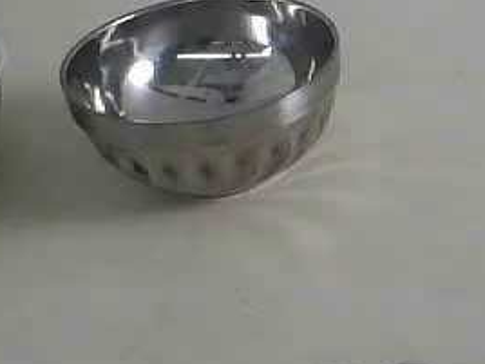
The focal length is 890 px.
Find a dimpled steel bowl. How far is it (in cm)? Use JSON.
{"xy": [205, 93], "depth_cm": 47.5}
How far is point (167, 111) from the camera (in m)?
0.471
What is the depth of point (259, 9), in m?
0.489
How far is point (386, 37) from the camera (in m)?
0.597
